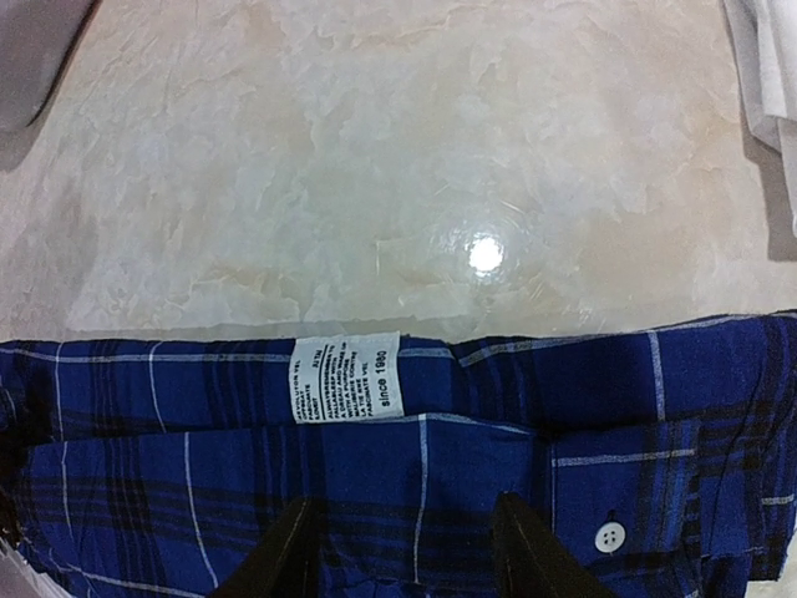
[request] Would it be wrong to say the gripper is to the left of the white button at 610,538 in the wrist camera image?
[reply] no
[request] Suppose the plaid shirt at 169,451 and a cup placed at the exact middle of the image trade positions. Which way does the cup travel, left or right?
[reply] left
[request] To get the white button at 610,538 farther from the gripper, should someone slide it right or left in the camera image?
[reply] right
